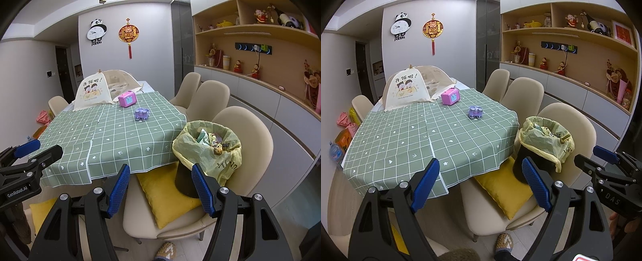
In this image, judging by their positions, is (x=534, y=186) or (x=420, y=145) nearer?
(x=534, y=186)

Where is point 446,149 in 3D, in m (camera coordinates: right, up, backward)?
(-0.114, -0.072, -0.402)

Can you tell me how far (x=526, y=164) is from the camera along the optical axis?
10.9 cm

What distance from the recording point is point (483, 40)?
5.637 ft

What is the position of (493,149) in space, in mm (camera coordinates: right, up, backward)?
(46, -77, -428)

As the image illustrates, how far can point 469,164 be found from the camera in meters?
0.376

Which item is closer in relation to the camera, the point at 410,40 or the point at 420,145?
the point at 420,145

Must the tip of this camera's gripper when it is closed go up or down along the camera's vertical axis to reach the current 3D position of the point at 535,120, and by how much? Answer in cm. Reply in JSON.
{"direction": "up", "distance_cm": 7.0}

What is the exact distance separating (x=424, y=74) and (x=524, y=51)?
131.2cm

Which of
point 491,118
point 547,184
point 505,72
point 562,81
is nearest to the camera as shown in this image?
point 547,184

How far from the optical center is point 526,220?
0.408 meters

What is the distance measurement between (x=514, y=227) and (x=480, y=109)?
57.5 centimetres

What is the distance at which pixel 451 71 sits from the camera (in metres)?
2.144

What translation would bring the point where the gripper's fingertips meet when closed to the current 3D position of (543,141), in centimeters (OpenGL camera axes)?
(20.5, -0.9, -23.5)

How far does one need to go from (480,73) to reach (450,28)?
108.1cm

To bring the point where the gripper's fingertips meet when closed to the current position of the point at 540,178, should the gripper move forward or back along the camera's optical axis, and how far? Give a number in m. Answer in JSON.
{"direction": "back", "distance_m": 0.045}

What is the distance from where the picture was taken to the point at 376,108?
72.9cm

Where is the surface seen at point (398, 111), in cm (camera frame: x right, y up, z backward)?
(-52.1, 10.2, -64.7)

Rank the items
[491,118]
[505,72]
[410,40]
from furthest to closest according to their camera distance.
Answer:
[410,40] → [505,72] → [491,118]

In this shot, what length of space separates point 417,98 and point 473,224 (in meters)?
0.815

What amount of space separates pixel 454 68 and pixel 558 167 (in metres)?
2.324

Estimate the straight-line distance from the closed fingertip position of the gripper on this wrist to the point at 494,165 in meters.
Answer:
0.317

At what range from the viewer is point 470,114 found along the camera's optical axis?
569 mm

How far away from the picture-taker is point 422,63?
1.827 m

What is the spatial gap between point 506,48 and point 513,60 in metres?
0.210

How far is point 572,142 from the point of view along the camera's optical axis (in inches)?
14.88

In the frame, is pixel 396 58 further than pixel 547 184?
Yes
